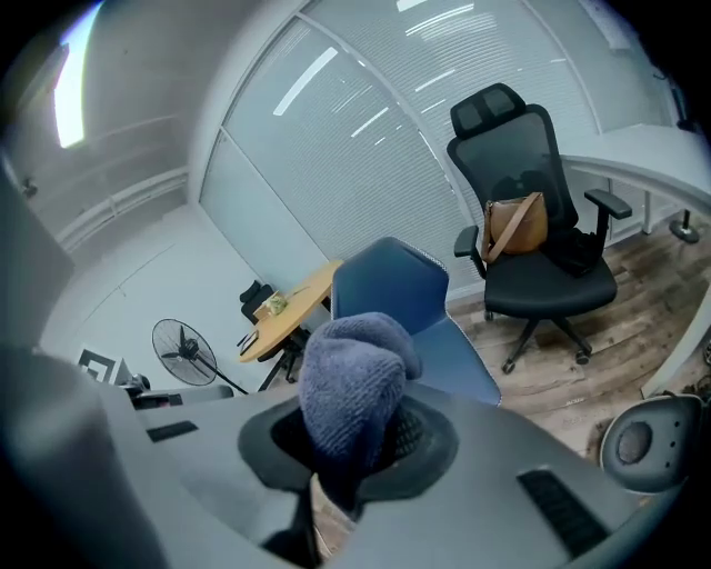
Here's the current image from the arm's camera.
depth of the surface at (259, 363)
Approximately 184 cm

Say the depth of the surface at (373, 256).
Approximately 58 cm

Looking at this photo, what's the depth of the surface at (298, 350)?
Approximately 174 cm

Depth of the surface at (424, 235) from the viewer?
Approximately 101 cm

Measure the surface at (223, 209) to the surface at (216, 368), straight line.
Approximately 164 cm

